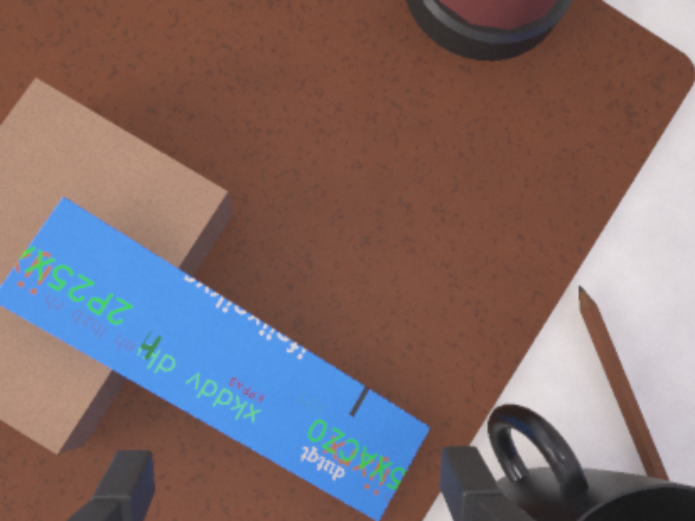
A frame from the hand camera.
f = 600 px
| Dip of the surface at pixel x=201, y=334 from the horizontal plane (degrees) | 14 |
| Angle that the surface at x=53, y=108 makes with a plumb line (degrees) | 90 |
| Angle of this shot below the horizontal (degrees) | 76 |
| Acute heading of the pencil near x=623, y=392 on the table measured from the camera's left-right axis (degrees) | 70 |
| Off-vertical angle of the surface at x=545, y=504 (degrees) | 1 |
